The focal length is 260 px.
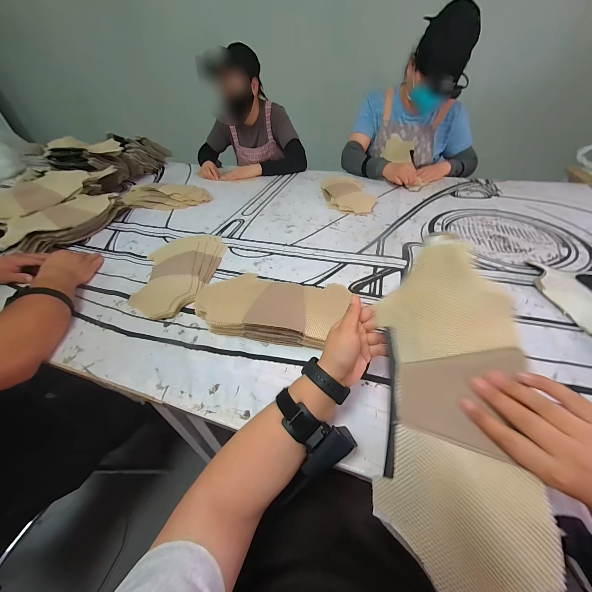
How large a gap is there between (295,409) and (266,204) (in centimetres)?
83.6

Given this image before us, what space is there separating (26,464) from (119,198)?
84.6cm

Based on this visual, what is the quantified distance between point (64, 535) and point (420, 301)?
1.163 meters

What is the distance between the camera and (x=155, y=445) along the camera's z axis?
0.770m

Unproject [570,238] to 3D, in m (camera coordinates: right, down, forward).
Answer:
(0.753, -0.158, 0.703)

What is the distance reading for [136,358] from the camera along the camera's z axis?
474 millimetres

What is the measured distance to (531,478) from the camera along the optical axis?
0.228m

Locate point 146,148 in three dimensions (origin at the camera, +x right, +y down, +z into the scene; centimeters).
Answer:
(-79.9, -78.6, 136.9)

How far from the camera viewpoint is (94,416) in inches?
25.22

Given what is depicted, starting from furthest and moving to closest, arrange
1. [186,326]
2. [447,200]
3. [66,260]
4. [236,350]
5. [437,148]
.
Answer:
[437,148] → [447,200] → [66,260] → [186,326] → [236,350]

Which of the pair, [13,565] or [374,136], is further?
[374,136]

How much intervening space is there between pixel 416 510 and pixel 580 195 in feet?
3.935

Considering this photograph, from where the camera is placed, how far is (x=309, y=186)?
1.096m

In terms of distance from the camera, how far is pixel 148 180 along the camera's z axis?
1.300 meters

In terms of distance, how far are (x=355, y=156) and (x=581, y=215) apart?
2.729 feet

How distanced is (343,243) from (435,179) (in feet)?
2.054

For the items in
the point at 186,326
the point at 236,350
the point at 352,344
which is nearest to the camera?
the point at 352,344

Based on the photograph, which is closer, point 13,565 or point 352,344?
point 352,344

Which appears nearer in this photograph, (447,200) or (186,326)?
(186,326)

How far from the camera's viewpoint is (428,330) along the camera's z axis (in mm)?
297

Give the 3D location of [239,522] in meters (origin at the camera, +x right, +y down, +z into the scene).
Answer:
(-0.062, 0.249, 0.282)

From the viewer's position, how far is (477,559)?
0.229 metres

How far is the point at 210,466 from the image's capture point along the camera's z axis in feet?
1.042
